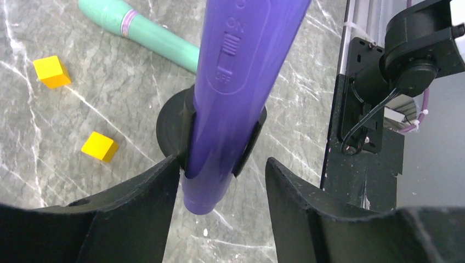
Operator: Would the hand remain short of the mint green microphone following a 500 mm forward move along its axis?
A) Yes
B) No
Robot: B) No
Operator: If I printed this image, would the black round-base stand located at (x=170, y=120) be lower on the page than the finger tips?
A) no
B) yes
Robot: A) no
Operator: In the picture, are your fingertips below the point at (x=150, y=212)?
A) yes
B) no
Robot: B) no
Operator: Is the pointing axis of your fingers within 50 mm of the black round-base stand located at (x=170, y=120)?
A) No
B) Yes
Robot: A) No
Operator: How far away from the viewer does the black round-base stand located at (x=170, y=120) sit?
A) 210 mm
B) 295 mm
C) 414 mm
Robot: B) 295 mm
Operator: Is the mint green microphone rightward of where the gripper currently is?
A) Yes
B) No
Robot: B) No
